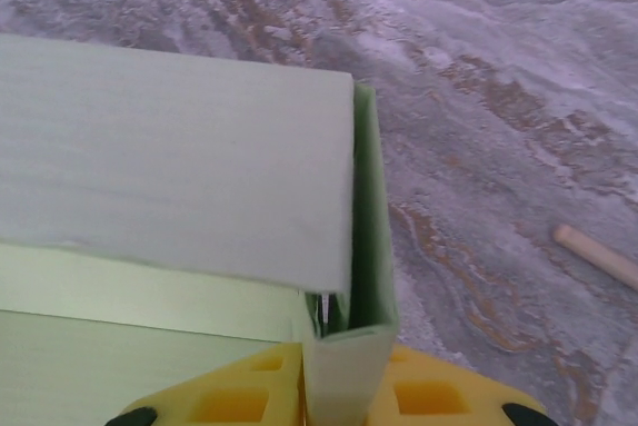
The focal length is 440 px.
Quick sanity check: is the thin tan stick at (617,265) closer than 330 millimetres to the end effector tips?
yes
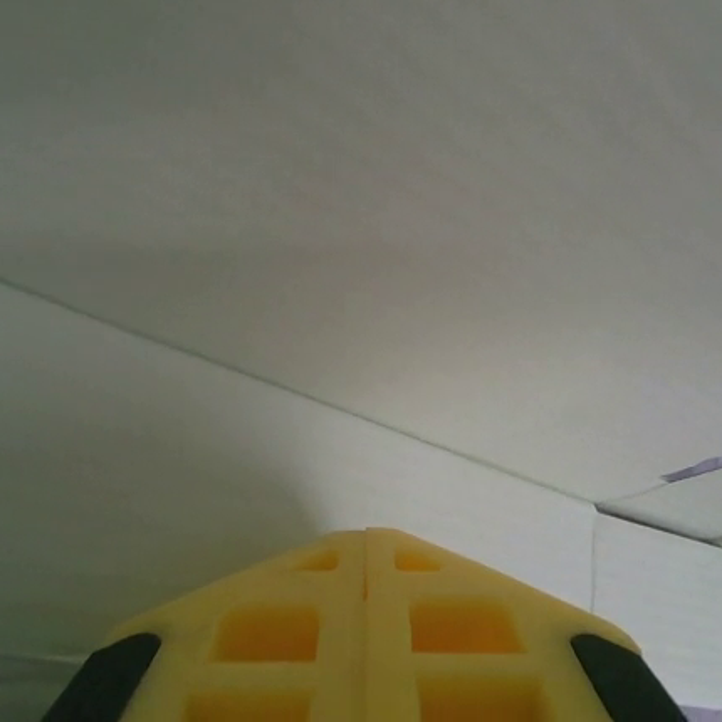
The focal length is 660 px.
Quick sanity check: is the card at (313,219) closer than 90 millimetres to the end effector tips?
yes
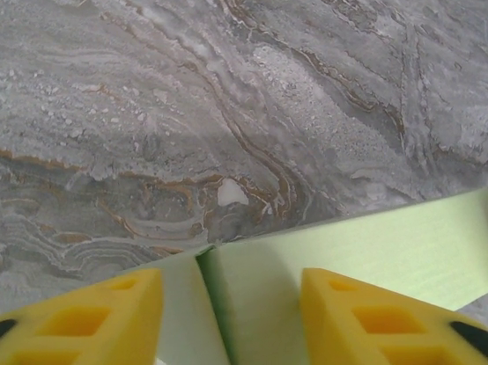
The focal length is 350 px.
Quick sanity check: is the paper box at (363,250) closer than 30 millimetres to the end effector tips?
no
